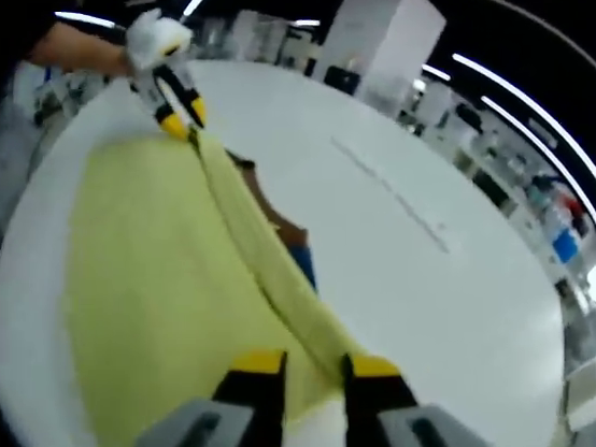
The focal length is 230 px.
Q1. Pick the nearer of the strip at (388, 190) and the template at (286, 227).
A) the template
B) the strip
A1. A

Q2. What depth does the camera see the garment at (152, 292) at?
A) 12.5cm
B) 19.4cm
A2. A

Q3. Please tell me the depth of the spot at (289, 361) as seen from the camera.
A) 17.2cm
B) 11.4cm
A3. B

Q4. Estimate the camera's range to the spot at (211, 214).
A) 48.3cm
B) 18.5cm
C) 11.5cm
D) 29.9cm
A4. B

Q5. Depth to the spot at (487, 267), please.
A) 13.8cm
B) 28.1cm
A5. B

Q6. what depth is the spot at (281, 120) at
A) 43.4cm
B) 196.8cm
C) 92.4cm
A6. A

